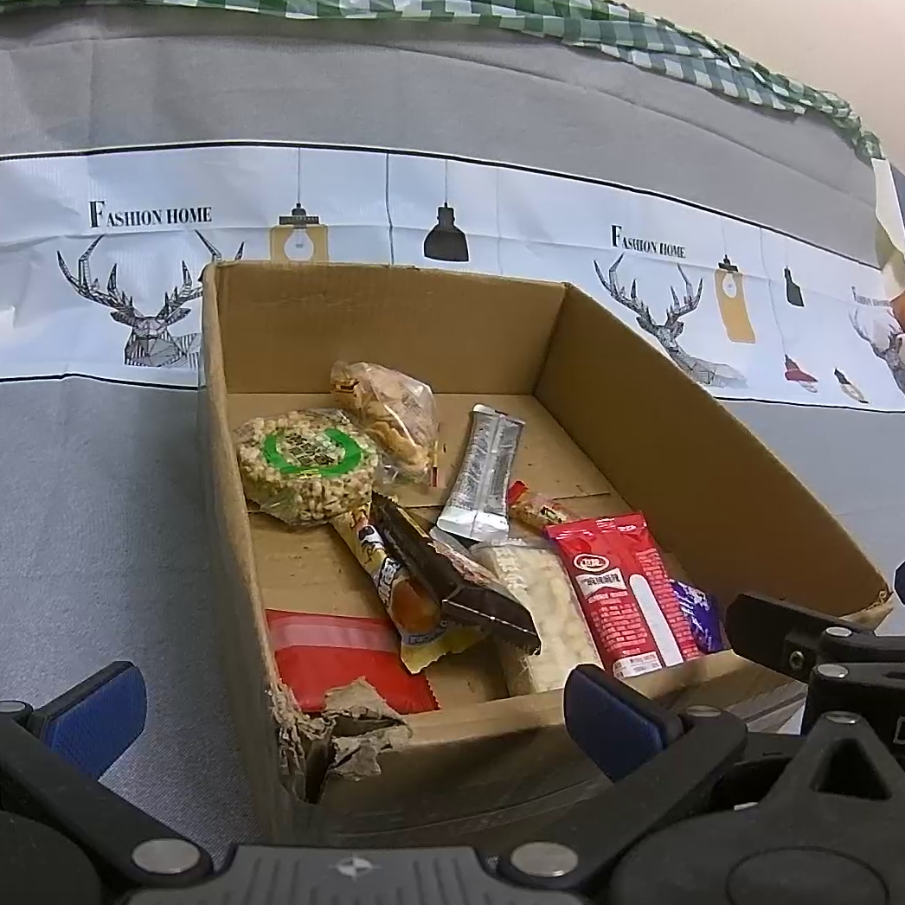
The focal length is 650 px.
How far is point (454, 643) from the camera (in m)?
0.288
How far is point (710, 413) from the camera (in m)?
0.337
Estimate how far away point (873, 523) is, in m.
0.498
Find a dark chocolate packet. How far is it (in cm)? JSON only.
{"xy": [471, 598], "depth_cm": 27.4}
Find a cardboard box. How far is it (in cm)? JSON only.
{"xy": [619, 433], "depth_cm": 42.2}
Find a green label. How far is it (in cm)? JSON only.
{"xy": [326, 453], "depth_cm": 36.5}
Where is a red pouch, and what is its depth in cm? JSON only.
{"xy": [638, 625], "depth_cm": 29.5}
